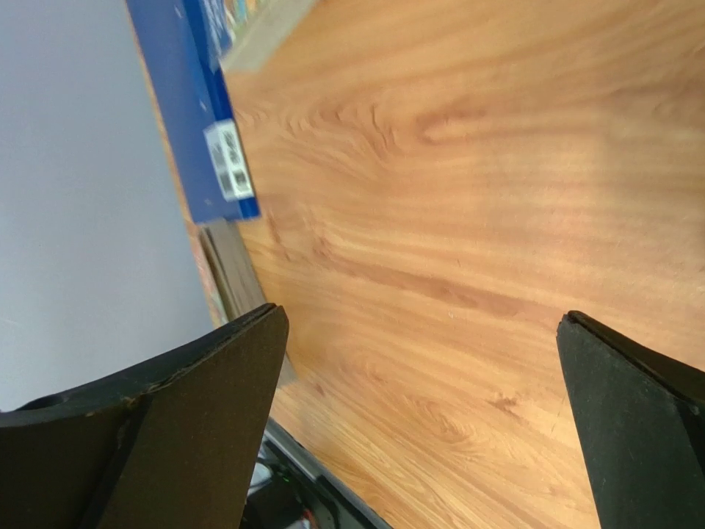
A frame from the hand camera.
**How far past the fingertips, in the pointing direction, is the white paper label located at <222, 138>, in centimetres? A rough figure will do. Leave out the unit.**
29

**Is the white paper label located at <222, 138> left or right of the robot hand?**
left

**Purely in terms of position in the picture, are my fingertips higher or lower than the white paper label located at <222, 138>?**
lower

